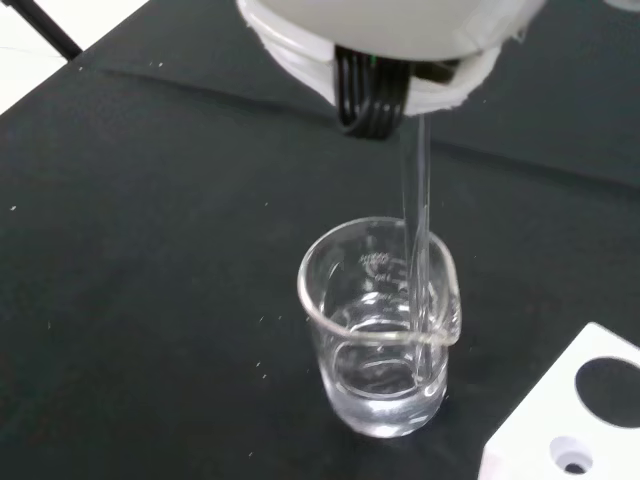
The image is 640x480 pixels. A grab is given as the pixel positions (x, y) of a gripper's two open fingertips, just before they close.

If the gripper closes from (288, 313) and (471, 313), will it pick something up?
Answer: Yes

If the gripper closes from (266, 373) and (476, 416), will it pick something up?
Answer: No

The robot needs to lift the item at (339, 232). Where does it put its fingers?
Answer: [[282, 318], [475, 306]]

